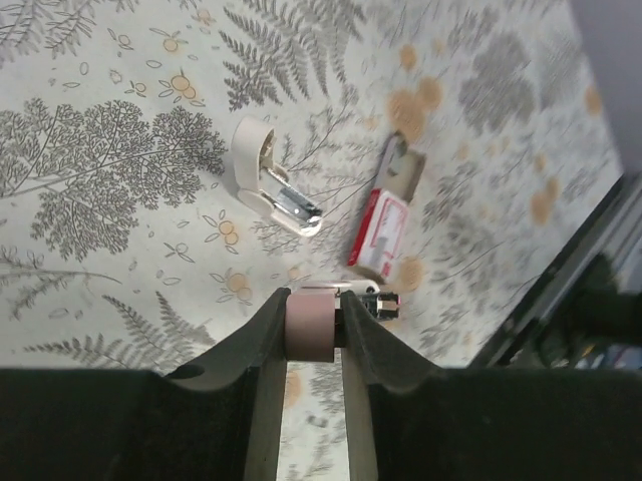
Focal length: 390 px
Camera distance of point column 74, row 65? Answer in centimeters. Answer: 21.6
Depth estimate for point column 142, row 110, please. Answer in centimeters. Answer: 23.4
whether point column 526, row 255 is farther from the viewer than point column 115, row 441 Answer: Yes
